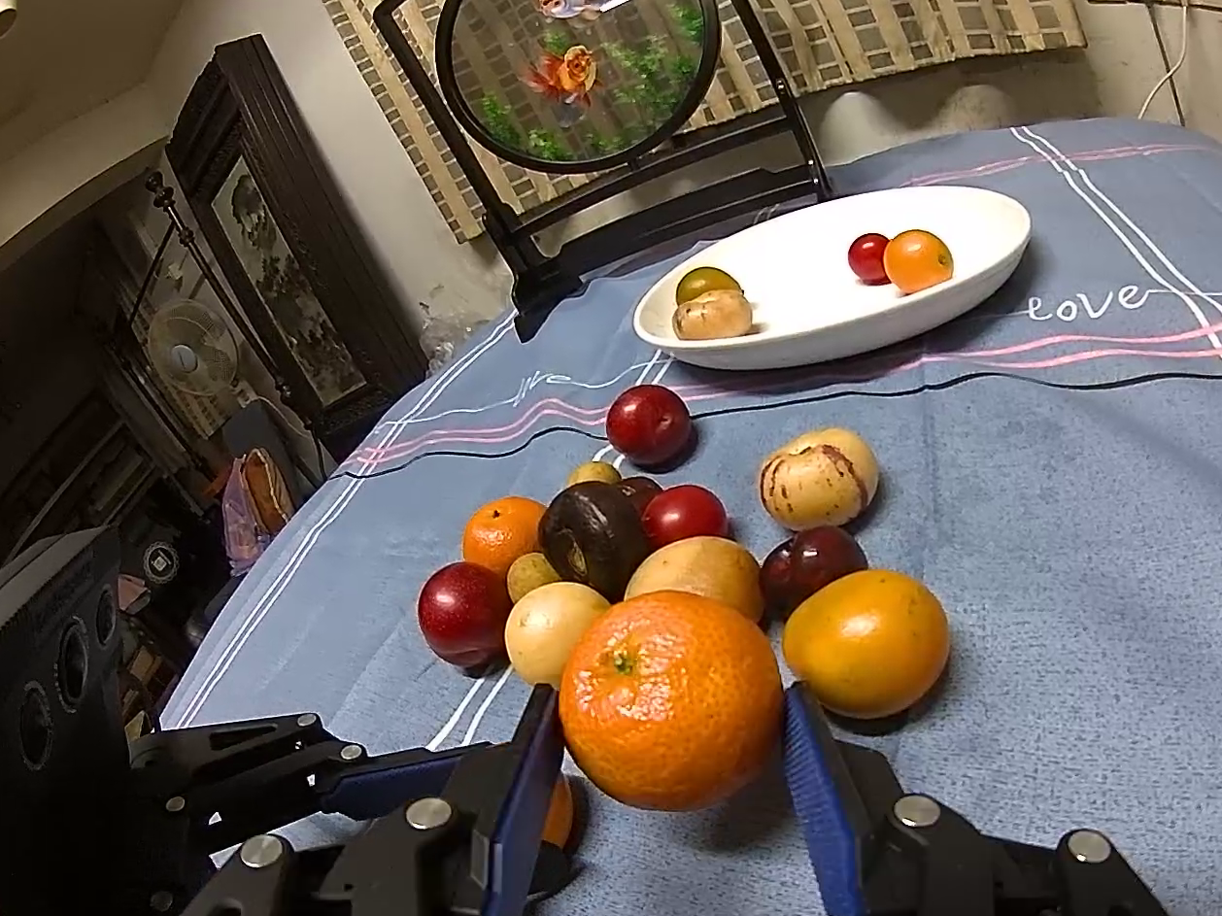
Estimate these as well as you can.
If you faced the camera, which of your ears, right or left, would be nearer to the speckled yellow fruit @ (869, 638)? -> Left.
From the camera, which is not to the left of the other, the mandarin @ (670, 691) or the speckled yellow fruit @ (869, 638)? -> The speckled yellow fruit.
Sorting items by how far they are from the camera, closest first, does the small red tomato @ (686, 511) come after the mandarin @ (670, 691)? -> Yes.
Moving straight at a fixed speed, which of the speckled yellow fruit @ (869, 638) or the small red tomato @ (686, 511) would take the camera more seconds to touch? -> The small red tomato.
